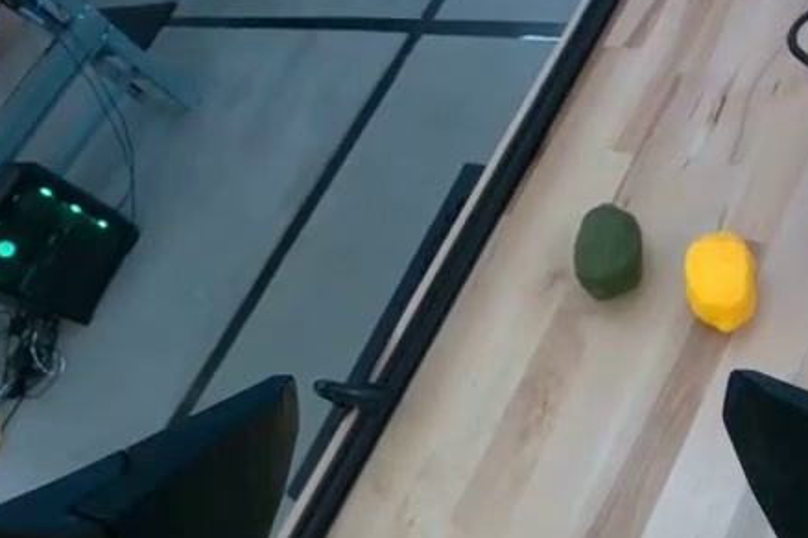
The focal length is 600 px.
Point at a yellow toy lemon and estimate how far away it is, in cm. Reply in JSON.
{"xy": [718, 260], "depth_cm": 40.0}
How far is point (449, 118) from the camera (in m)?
1.983
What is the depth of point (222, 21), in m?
3.223
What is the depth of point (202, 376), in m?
2.025
